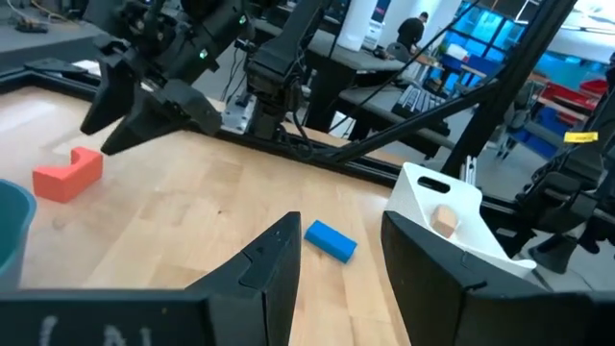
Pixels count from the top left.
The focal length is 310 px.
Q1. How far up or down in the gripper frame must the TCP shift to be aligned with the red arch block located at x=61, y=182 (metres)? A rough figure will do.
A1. Move the gripper 0.05 metres down.

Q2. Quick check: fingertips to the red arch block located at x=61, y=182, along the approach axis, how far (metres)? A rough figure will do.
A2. I'd say 0.18 metres.

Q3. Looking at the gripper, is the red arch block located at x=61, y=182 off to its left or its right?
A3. Easy: left.

